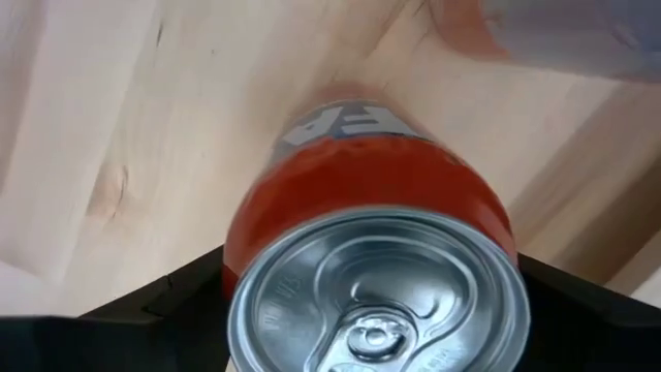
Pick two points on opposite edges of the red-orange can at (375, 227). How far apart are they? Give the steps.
Actual span ≈ 6.1 cm
Edge pixels: (230, 228), (509, 227)
Span in the image = √((509 - 230)² + (228 - 227)²) = 279 px
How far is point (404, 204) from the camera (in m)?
0.06
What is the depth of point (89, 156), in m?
0.17
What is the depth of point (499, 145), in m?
0.17
